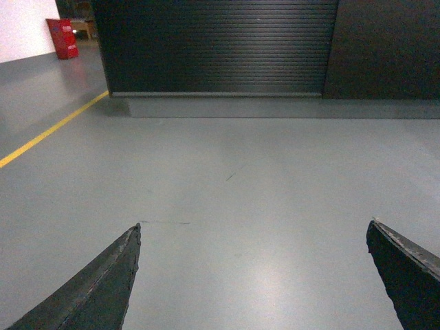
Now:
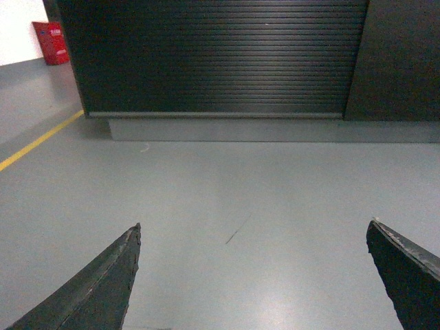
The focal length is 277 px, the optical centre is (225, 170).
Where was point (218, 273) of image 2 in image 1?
[221, 221]
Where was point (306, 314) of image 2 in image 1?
[291, 247]
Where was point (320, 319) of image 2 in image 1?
[302, 250]
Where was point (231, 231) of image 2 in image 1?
[232, 192]
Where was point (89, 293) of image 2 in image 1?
on the gripper
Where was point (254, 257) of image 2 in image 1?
[250, 210]
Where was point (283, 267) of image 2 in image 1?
[274, 217]
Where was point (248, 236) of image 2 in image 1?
[246, 196]
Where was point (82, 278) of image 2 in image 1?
on the gripper
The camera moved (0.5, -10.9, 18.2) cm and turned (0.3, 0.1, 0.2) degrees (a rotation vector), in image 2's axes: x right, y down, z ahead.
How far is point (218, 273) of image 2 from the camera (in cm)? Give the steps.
Match in image 1: (221, 221)
Lens distortion: small
With the camera's turn undone = (221, 221) rotated by (-0.3, -0.1, -0.2) degrees = (221, 223)
Shift in y = 223 - 273 = -50 px
Pixels from centre = 223 - 170 = 53 px
Depth = (focal length * move down - pixels from centre * move ahead) / shift = (277 * (-10.9) - 53 * 18.2) / (-50) = (-3019.3 - 964.6) / (-50) = -3983.9 / (-50) = 79.7 cm
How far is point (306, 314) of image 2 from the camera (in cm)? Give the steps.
Match in image 1: (291, 247)
Lens distortion: small
With the camera's turn undone = (291, 247) rotated by (-0.3, -0.1, -0.2) degrees = (291, 248)
Shift in y = 248 - 314 = -66 px
Pixels from centre = 248 - 170 = 78 px
Depth = (focal length * move down - pixels from centre * move ahead) / shift = (277 * (-10.9) - 78 * 18.2) / (-66) = (-3019.3 - 1419.6) / (-66) = -4438.9 / (-66) = 67.3 cm
